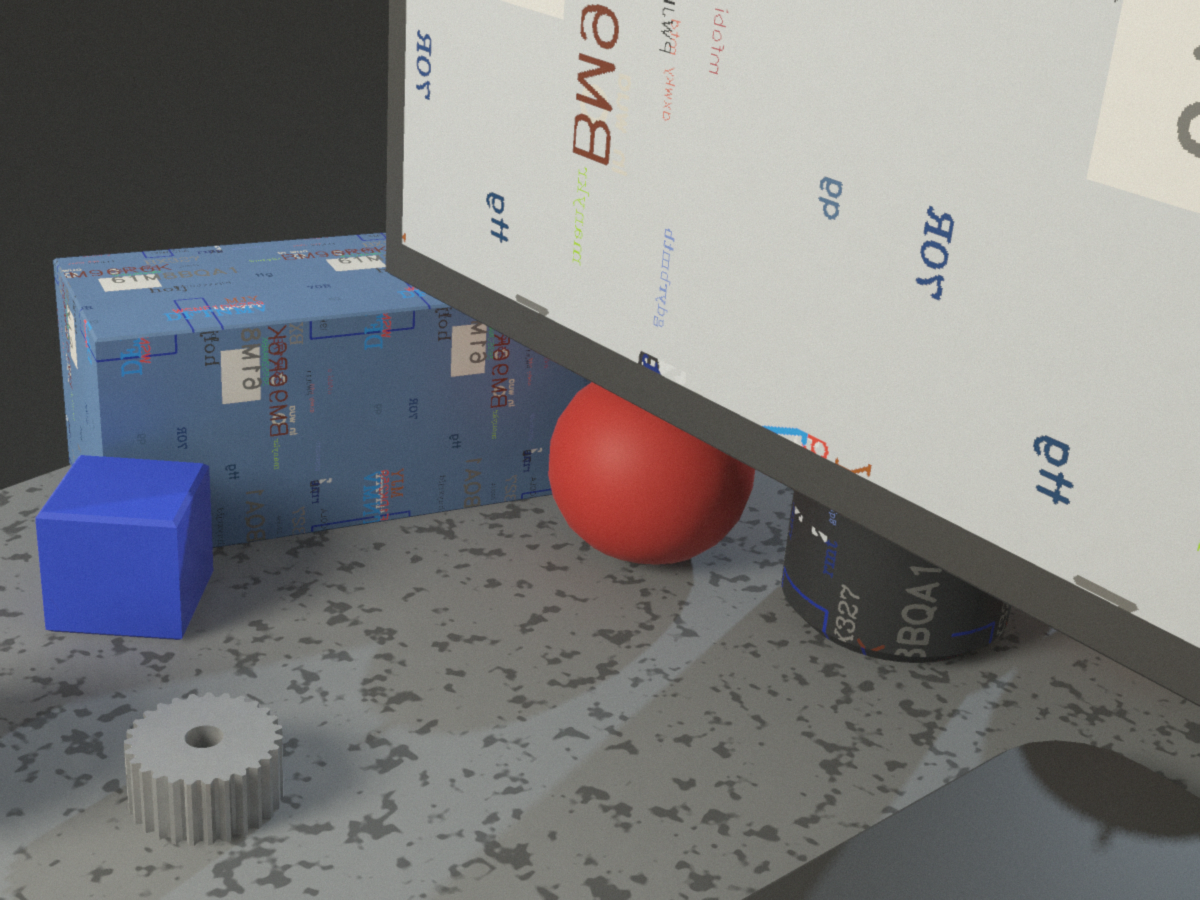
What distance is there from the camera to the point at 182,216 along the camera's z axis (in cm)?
326.2

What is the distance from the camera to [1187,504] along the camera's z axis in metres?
0.281

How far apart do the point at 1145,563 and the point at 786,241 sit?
0.330ft

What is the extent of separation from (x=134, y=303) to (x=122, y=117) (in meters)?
3.663

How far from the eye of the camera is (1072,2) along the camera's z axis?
10.85 inches

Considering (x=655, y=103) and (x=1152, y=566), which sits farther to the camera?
(x=655, y=103)

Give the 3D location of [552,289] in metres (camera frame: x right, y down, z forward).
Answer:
(-0.012, -0.041, 0.406)

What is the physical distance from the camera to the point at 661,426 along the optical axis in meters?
0.471

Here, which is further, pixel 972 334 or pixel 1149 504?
pixel 972 334

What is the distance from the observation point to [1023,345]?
300 mm

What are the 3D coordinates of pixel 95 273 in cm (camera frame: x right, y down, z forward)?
(-15.6, -5.4, 49.5)

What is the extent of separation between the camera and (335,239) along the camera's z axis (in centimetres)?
54.1

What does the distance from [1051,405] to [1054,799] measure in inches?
5.35

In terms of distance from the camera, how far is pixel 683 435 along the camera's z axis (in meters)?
0.471

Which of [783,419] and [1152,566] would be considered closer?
[1152,566]

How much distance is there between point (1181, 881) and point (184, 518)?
268 millimetres

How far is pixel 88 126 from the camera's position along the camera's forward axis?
12.516 feet
